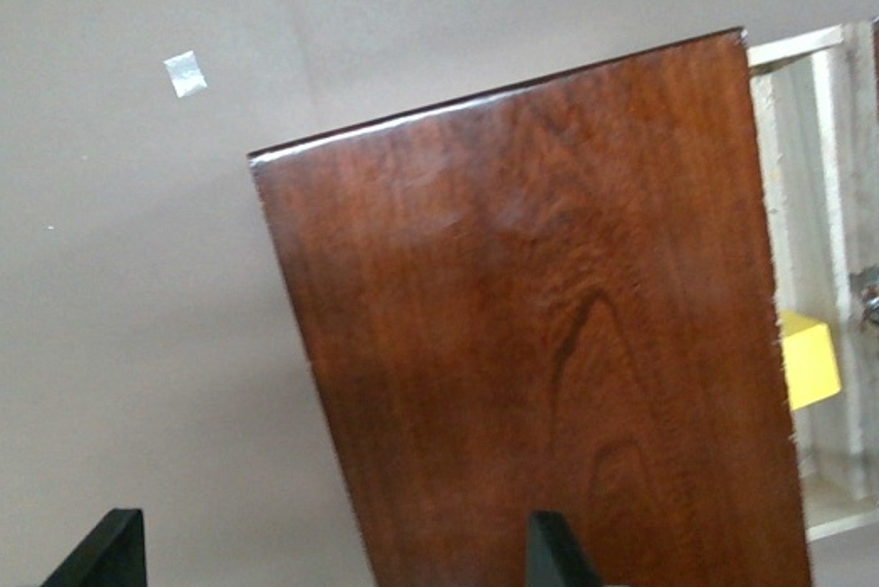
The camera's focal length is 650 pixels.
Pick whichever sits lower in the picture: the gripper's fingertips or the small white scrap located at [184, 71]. In the picture, the gripper's fingertips appear lower than the small white scrap located at [184, 71].
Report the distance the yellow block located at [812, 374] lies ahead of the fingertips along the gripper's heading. Something like 9.6in.
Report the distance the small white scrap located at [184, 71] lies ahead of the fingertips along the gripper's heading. Something like 14.2in.
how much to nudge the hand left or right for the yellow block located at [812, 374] Maybe 11.2in right.
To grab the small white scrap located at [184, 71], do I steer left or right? Confirmed: left.
